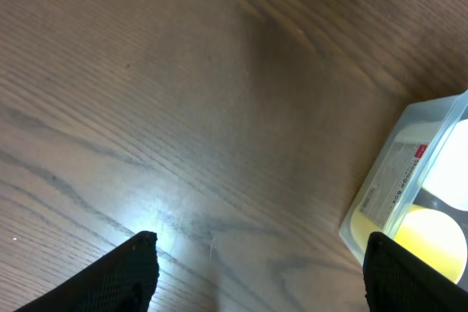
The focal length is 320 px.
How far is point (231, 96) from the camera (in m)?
0.313
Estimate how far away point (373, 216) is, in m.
0.278
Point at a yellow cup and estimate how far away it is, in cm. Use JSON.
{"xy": [430, 235], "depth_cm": 25.5}
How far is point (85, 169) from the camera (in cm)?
30.2
